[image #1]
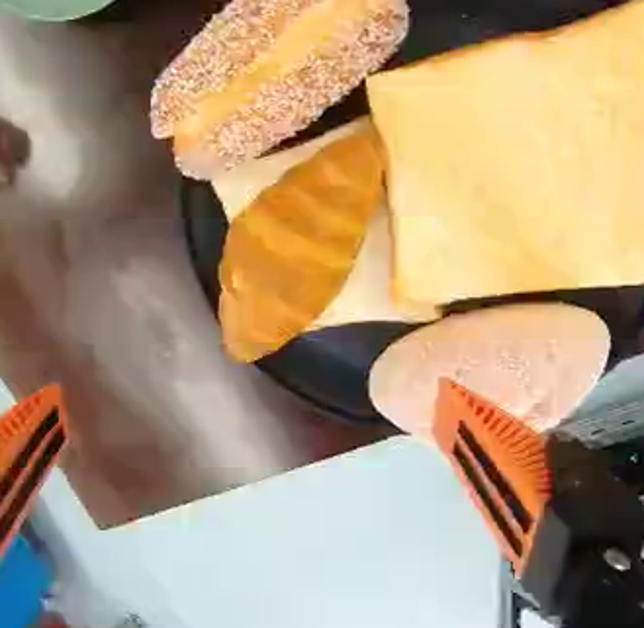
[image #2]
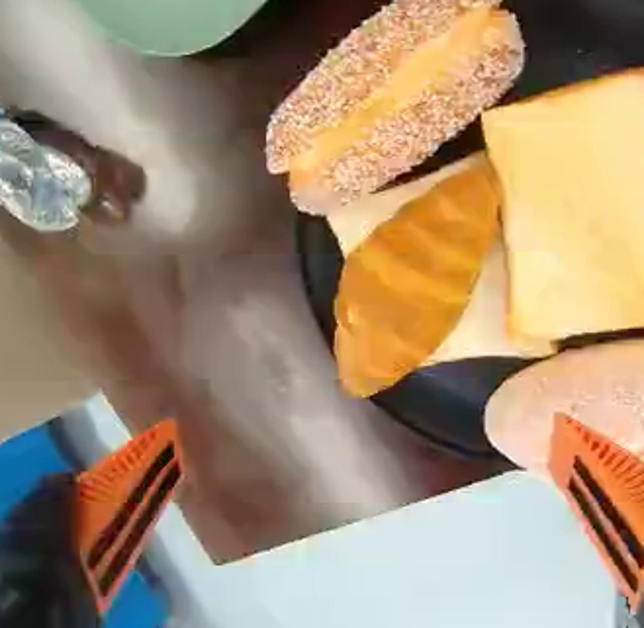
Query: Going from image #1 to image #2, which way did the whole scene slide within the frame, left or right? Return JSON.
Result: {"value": "right"}
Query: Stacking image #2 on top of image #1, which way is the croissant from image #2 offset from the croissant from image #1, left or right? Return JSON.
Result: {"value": "right"}
